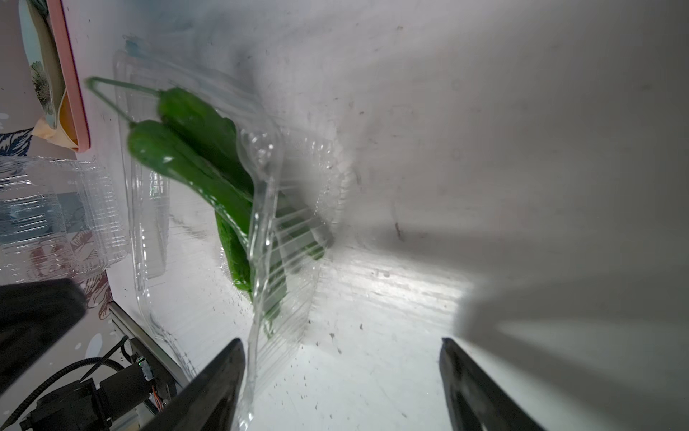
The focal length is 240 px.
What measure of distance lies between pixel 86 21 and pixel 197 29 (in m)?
0.30

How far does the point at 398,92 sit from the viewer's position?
95 mm

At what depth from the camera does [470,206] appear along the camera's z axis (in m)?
0.09

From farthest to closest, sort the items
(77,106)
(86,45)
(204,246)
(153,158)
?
(77,106) → (86,45) → (204,246) → (153,158)

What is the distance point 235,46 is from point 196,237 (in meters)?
0.17

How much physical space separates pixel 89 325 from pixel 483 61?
0.88 metres

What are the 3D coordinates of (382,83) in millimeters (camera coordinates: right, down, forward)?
(16, -49, 98)

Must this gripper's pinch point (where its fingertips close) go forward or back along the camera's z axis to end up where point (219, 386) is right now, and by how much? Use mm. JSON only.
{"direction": "back", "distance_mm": 20}

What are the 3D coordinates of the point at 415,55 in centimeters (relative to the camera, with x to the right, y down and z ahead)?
(2.7, -5.4, 8.9)

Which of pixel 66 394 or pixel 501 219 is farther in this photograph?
pixel 66 394

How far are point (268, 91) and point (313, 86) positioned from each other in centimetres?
3.4

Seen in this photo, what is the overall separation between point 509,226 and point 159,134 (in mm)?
142

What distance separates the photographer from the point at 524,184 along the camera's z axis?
79 mm

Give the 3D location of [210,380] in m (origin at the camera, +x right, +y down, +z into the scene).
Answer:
(-0.039, 0.046, 0.072)

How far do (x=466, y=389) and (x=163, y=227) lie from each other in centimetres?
33.3

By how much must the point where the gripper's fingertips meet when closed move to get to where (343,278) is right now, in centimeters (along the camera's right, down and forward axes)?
(0.0, -1.7, 4.1)

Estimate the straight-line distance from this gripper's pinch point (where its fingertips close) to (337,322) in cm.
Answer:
5.1

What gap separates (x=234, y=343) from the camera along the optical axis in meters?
0.09

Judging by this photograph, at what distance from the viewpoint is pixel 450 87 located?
8.5 centimetres

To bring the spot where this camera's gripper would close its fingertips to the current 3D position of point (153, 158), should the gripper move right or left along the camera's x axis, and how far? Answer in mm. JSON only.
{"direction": "left", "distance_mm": 81}

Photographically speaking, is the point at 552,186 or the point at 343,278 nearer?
the point at 552,186

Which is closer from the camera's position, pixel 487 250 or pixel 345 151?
pixel 487 250

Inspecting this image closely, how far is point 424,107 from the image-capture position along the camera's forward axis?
3.58 inches

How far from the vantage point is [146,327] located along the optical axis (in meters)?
0.43

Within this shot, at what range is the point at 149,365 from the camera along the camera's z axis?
1.345 feet

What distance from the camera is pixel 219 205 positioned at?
0.11 meters

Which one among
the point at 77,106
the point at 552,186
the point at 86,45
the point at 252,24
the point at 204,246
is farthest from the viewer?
the point at 77,106
